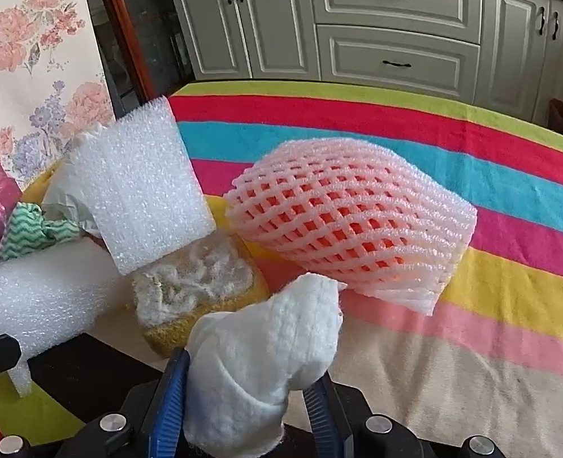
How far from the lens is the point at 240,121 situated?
33.7cm

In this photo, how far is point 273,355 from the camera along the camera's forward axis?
0.098m

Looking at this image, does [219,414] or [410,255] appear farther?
[410,255]

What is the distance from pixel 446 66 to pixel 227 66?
3.697 feet

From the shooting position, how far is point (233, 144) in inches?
12.00

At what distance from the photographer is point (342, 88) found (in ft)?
1.219

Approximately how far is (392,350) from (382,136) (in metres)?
0.196

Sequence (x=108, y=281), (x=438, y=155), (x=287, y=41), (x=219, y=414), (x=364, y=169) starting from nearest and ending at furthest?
(x=219, y=414), (x=364, y=169), (x=108, y=281), (x=438, y=155), (x=287, y=41)

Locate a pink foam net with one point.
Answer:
(351,233)

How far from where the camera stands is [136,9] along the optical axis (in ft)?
5.264

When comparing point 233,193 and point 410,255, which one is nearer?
point 410,255

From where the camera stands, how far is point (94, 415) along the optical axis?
0.141m

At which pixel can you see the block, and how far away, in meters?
[46, 301], 0.152 meters

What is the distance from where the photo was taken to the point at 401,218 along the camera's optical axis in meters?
0.143

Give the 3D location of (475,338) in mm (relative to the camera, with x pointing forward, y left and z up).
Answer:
(151, -100, -51)

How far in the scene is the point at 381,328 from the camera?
0.534 feet

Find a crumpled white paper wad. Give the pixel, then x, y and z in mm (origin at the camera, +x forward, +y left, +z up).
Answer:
[260, 352], at (99, 6, -37)

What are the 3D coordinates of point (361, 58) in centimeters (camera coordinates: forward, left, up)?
(145.2, -38.1, 79.4)

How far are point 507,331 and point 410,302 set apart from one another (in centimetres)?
6.6

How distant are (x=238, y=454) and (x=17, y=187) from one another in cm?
37.0
